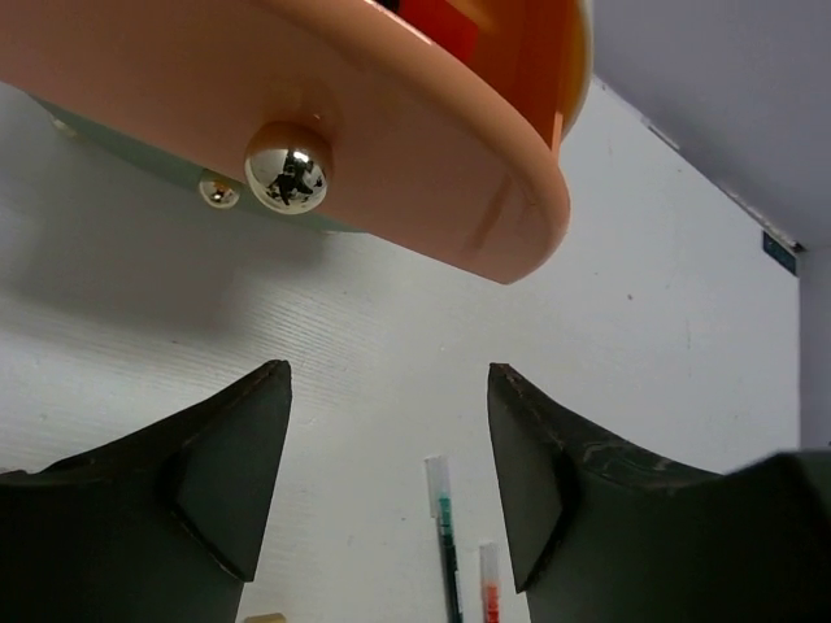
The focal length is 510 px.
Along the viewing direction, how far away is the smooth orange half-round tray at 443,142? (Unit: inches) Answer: 5.0 inches
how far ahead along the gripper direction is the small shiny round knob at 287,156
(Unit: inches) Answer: 1.0 inches
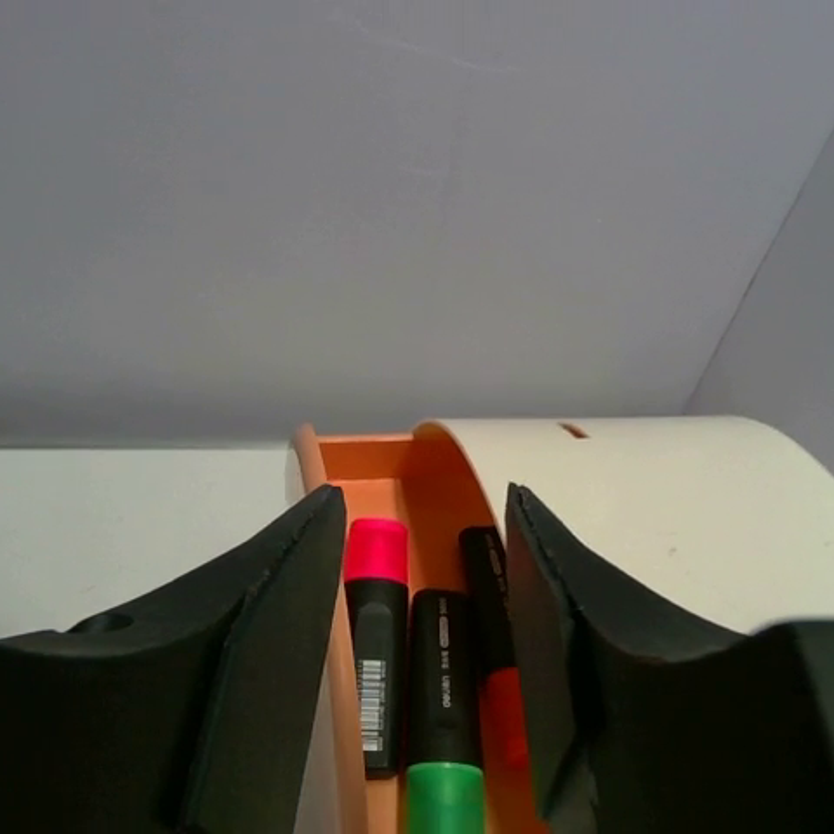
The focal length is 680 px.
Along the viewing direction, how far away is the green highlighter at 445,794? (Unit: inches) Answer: 8.3 inches
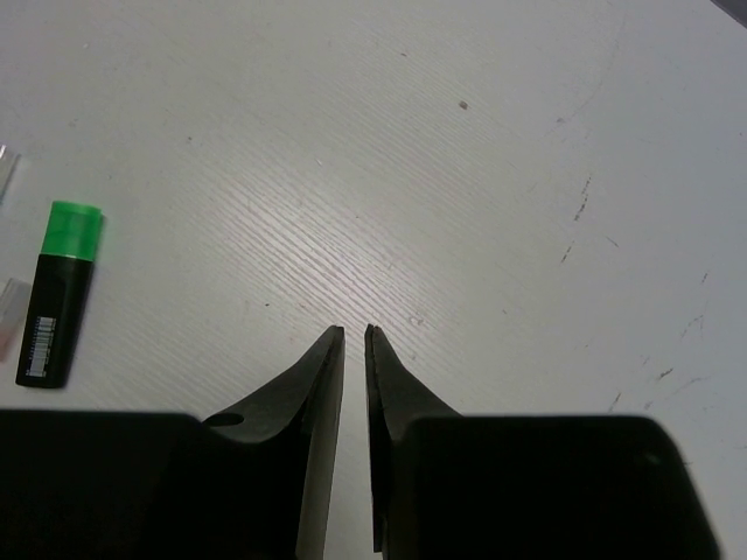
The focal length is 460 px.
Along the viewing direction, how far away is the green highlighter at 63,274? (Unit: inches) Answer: 10.0 inches
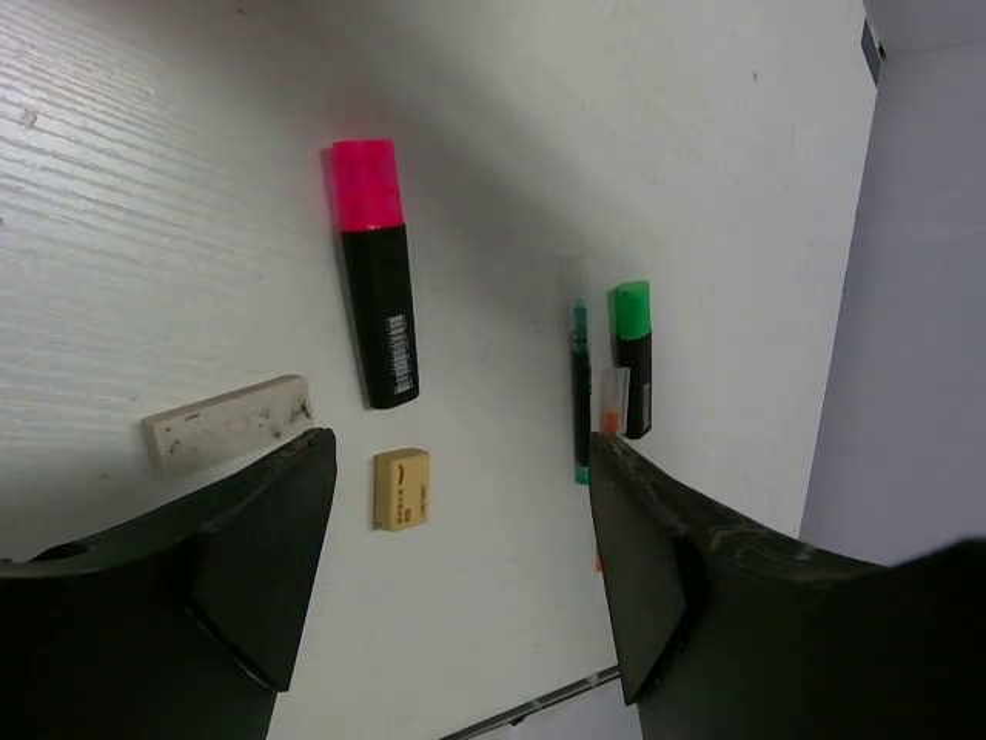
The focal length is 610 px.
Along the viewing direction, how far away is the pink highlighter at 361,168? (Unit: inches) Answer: 8.8 inches
